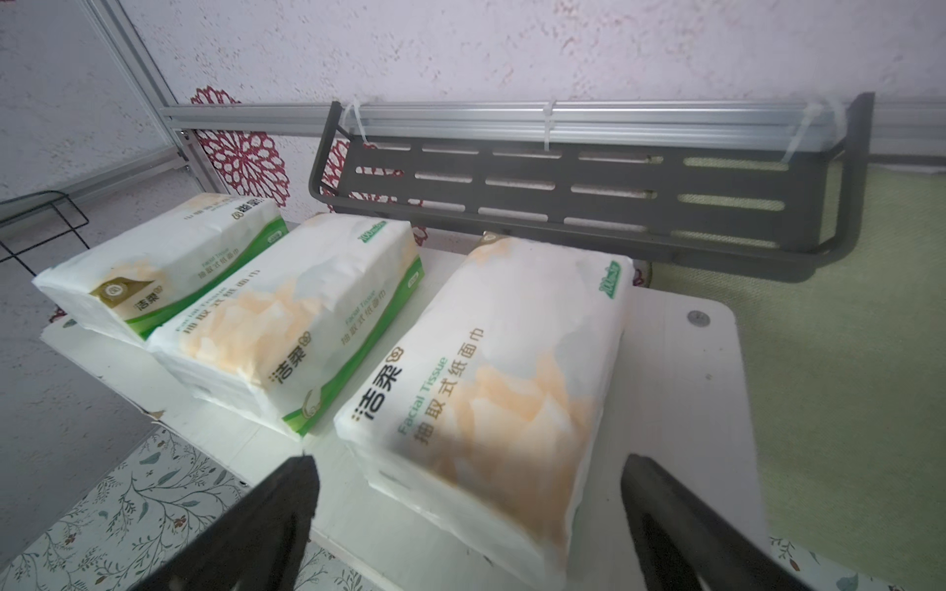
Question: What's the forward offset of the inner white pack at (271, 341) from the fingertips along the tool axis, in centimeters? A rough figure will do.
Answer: Approximately 7 cm.

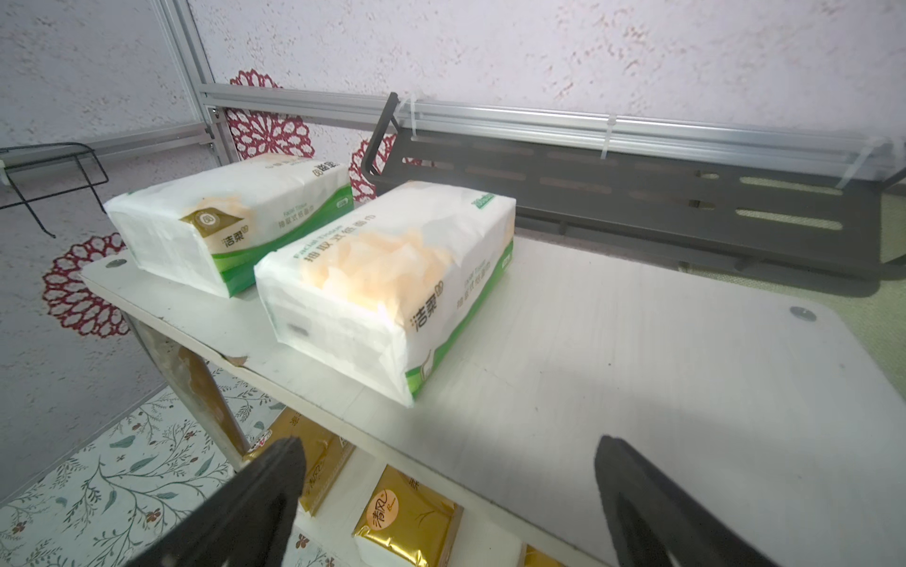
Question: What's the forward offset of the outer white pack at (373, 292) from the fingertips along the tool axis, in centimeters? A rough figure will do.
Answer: Approximately 5 cm.

